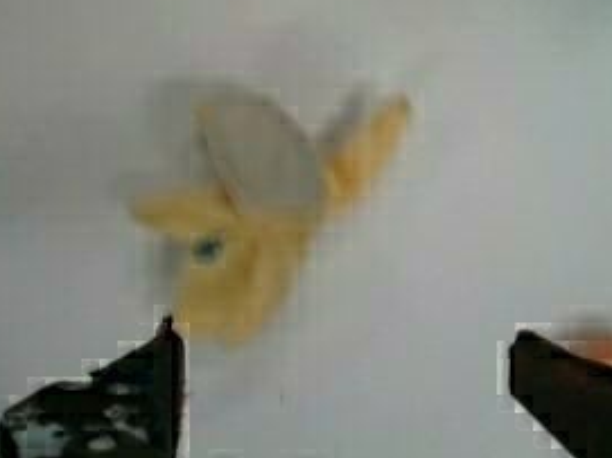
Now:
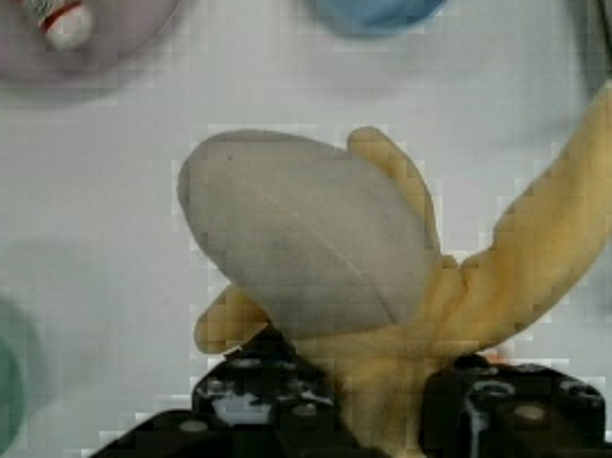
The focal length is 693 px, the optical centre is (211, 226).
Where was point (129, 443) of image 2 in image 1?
on the gripper
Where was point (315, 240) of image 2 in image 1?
moved
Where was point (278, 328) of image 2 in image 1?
moved
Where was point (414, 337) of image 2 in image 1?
moved
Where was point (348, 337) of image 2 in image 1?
moved
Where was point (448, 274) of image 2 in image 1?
moved
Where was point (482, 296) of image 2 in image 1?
moved
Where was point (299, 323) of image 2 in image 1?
moved
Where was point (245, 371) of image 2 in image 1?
on the gripper
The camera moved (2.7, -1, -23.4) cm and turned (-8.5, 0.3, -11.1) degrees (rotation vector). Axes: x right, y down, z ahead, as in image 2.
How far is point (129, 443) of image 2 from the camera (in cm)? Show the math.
Same point in image 1: it moves with the camera, so can't triangulate
Depth ≈ 10.2 cm
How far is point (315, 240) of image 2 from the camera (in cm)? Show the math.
Same point in image 1: it moved, so can't triangulate
Depth ≈ 13.6 cm
